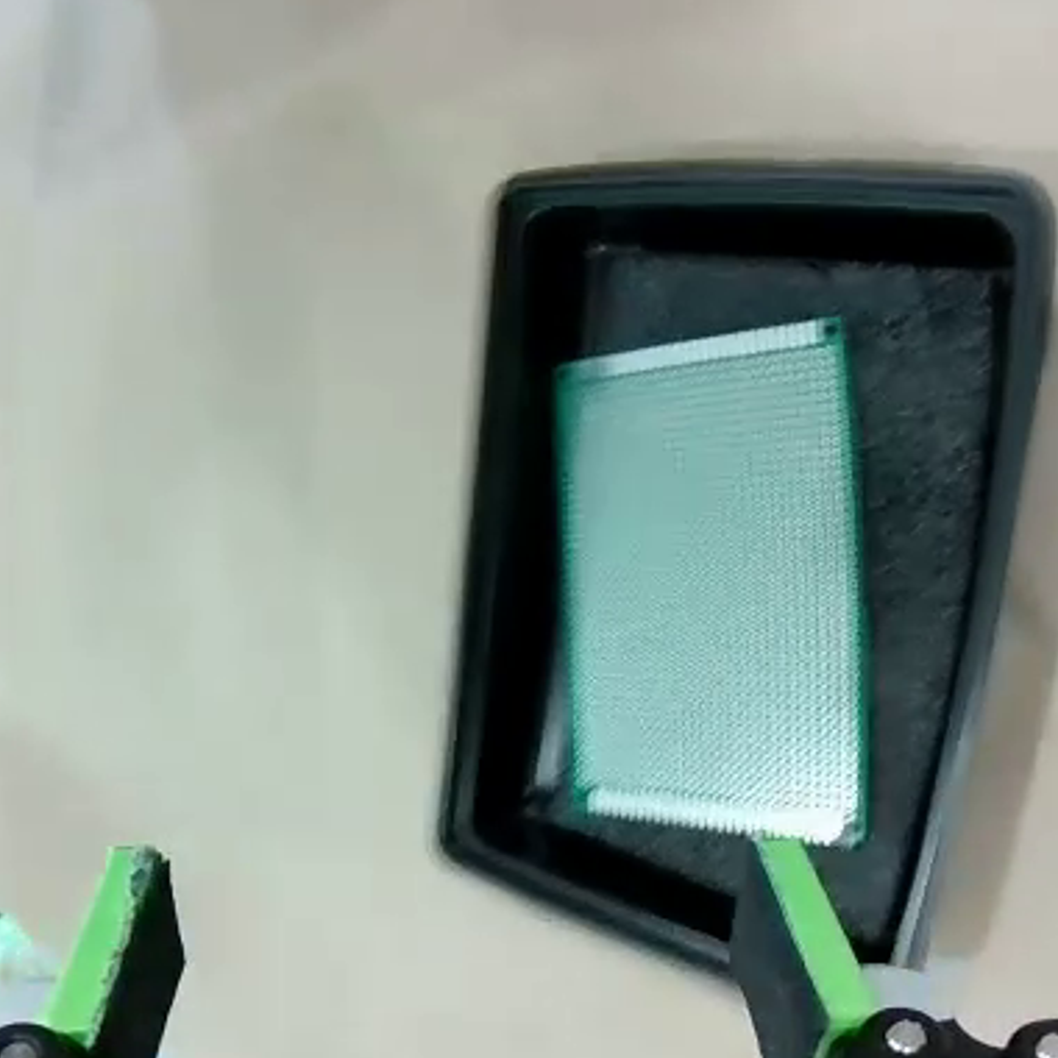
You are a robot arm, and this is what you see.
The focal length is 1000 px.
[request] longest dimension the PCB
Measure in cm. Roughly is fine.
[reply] Roughly 12 centimetres
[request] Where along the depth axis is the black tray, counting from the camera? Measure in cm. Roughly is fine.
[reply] Roughly 26 centimetres
